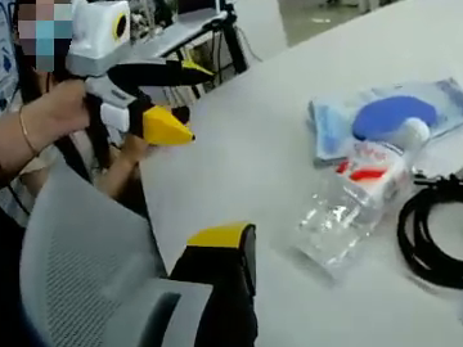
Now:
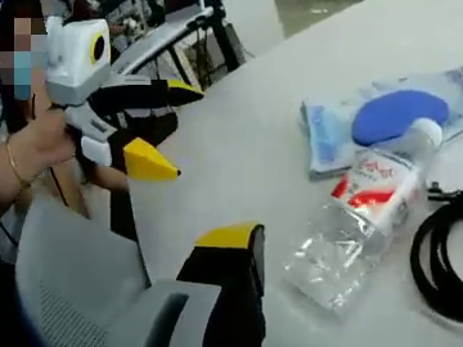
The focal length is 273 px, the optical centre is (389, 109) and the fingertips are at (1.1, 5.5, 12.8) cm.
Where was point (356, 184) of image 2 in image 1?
[356, 163]
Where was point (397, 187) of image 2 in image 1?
[389, 167]
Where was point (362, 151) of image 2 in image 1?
[359, 143]
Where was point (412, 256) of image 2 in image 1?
[398, 229]
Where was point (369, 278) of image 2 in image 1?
[362, 244]
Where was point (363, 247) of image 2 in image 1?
[357, 218]
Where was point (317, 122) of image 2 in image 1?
[322, 119]
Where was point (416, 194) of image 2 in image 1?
[404, 176]
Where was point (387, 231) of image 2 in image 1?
[379, 205]
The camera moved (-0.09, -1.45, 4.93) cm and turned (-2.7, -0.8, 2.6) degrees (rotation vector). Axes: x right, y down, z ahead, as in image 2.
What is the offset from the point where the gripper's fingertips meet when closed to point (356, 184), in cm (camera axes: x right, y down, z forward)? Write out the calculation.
Match in image 1: (356, 163)
Lens distortion: small
Without the rotation = (356, 163) rotated by (2.7, 0.8, -2.6) degrees = (362, 151)
Parallax in y = 151 - 184 = -33 px
Pixels from centre = 151 - 109 = 42 px
Depth = (focal length * move down - pixels from centre * move ahead) / parallax = (273 * (-1.45) - 42 * 4.93) / (-33) = (-395.85 - 207.06) / (-33) = -602.91 / (-33) = 18.3 cm
Right of the camera: about -2.3 cm
Down from the camera: about 5.2 cm
Offset = (right, down, depth) - fingertips = (-2.3, 5.2, 18.3) - (1.1, 5.5, 12.8) = (-3.4, -0.3, 5.5) cm
Would closing now pinch that exact spot? no
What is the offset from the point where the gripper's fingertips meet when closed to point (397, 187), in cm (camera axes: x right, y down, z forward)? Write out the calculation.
Match in image 1: (389, 167)
Lens distortion: small
Without the rotation = (389, 167) rotated by (2.7, 0.8, -2.6) degrees = (395, 154)
Parallax in y = 154 - 187 = -33 px
Pixels from centre = 154 - 109 = 45 px
Depth = (focal length * move down - pixels from centre * move ahead) / parallax = (273 * (-1.45) - 45 * 4.93) / (-33) = (-395.85 - 221.85) / (-33) = -617.7 / (-33) = 18.7 cm
Right of the camera: about 0.6 cm
Down from the camera: about 5.5 cm
Offset = (right, down, depth) - fingertips = (0.6, 5.5, 18.7) - (1.1, 5.5, 12.8) = (-0.5, 0.0, 5.9) cm
Would closing now pinch that exact spot? no
